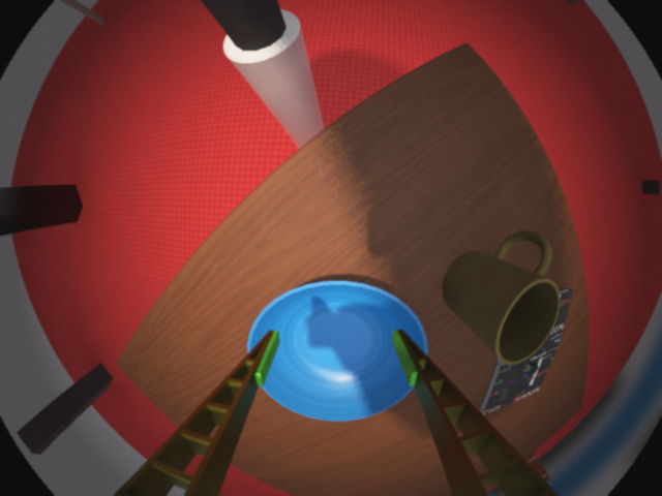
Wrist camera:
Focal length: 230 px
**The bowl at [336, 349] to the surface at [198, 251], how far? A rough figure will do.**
The distance is about 19 centimeters.

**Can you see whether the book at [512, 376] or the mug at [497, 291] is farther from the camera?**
The book is farther.

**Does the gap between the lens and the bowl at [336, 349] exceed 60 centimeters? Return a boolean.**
False

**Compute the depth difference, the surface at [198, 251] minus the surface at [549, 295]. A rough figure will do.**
I'd say 10 centimeters.

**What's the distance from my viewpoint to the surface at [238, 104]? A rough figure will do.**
Roughly 80 centimeters.

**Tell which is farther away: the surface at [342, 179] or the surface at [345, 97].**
The surface at [345, 97].

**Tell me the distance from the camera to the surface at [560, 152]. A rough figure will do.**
Roughly 75 centimeters from the viewpoint.

